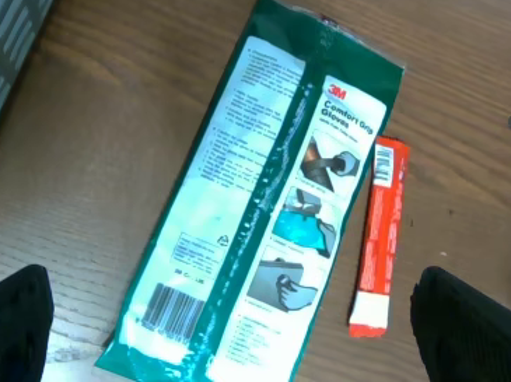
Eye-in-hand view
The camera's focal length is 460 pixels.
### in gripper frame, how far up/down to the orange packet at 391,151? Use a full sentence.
The gripper's vertical error to the orange packet at 391,151, expressed in its own frame, is 107 mm down.

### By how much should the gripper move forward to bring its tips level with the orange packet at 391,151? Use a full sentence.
The along-axis distance from the fingertips to the orange packet at 391,151 works out to 257 mm.

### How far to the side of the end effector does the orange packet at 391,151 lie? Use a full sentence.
The left-right offset of the orange packet at 391,151 with respect to the end effector is 134 mm to the right.

